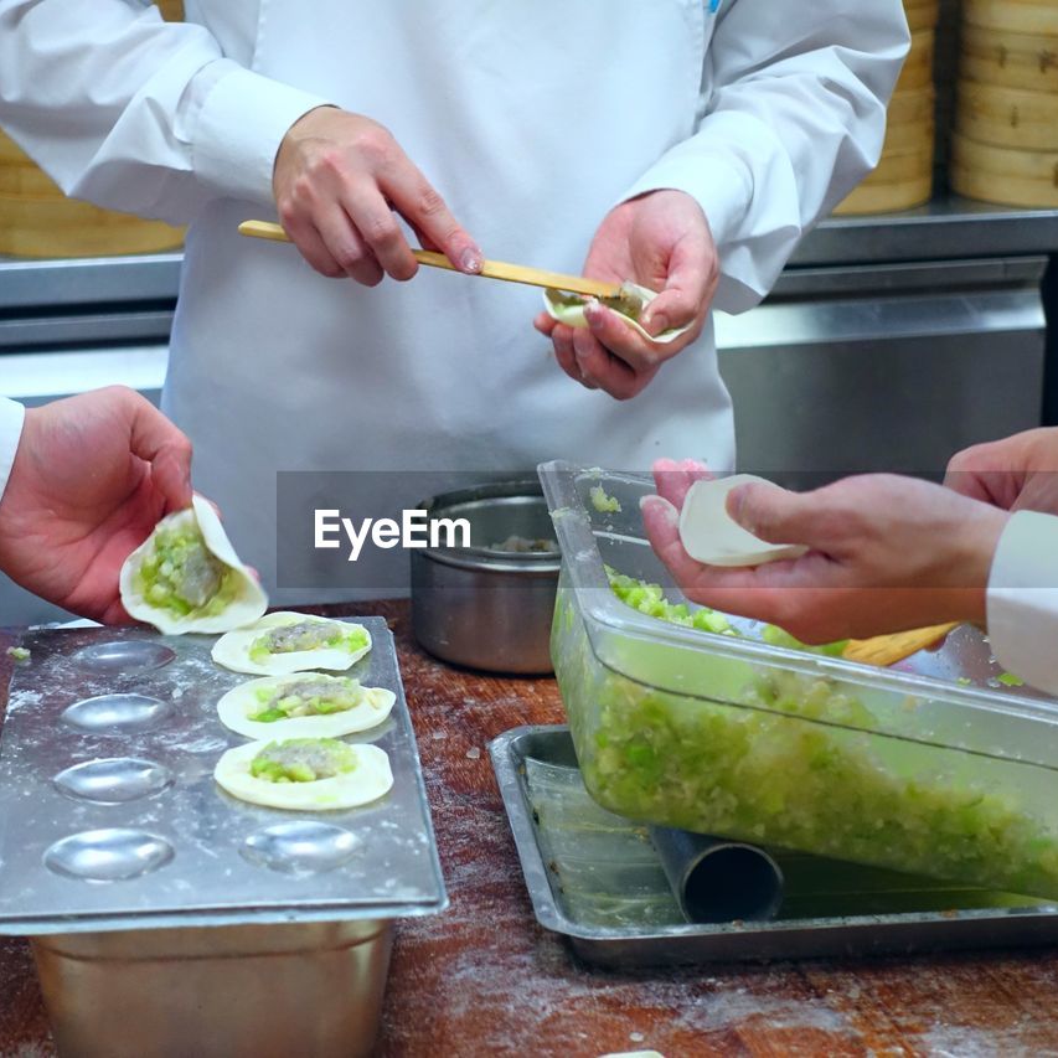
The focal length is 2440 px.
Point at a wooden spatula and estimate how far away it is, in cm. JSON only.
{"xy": [486, 266], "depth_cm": 145.3}
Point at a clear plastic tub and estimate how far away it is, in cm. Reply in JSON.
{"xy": [856, 739], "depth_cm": 116.8}
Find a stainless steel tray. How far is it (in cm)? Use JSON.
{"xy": [822, 898], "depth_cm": 122.9}
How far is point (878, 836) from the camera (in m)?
1.186
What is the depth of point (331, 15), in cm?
154.5
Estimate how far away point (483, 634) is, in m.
1.418
